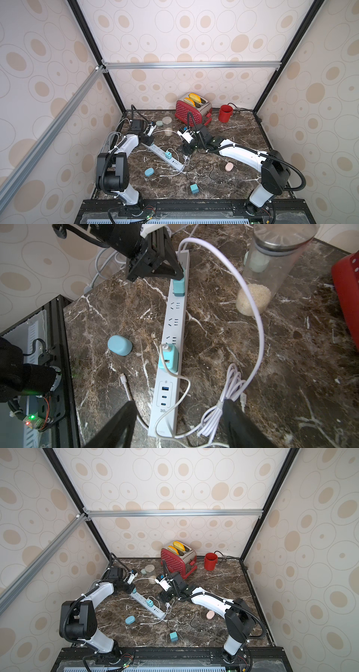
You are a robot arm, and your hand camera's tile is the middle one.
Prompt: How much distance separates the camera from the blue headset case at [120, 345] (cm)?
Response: Somewhere near 29.5 cm.

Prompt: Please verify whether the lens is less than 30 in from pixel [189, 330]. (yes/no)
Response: yes

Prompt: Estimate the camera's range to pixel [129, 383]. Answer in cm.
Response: Maybe 28.5 cm.

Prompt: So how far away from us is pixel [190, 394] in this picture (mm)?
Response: About 248 mm from the camera.

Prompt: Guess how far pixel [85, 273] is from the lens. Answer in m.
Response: It's 0.470 m away.

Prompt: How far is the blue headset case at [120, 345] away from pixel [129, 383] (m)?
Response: About 0.085 m apart.

